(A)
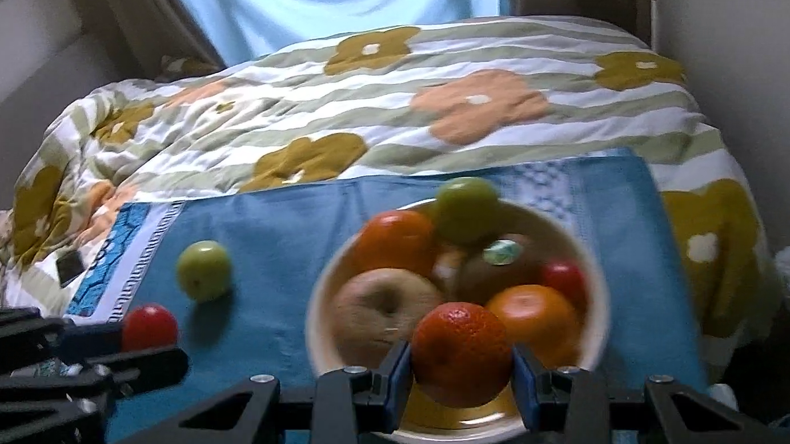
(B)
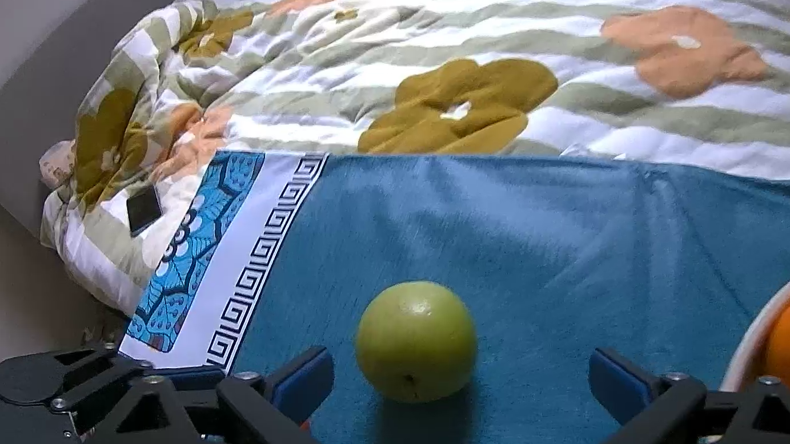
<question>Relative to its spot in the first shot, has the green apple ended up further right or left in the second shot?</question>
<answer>Right</answer>
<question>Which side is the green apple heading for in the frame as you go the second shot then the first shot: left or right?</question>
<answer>Left</answer>
